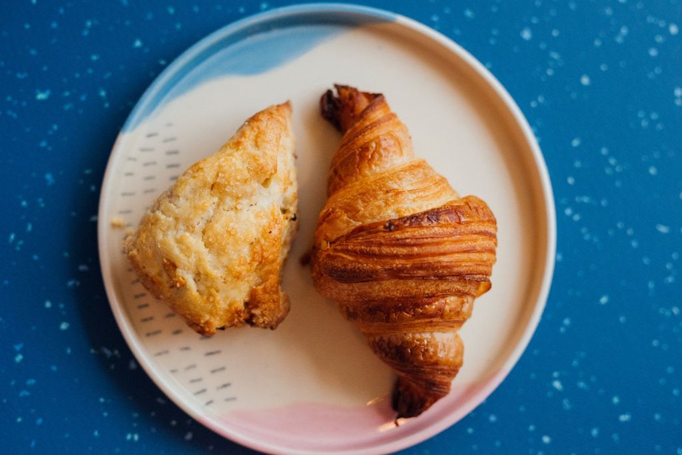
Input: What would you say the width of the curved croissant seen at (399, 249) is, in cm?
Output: approx. 8.7 cm
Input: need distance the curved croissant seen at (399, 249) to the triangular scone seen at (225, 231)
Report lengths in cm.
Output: approx. 7.8 cm
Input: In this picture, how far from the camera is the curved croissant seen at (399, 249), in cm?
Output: approx. 33.6 cm
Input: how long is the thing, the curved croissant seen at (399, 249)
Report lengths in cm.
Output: approx. 14.7 cm
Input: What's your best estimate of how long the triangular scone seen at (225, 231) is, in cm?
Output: approx. 10.8 cm
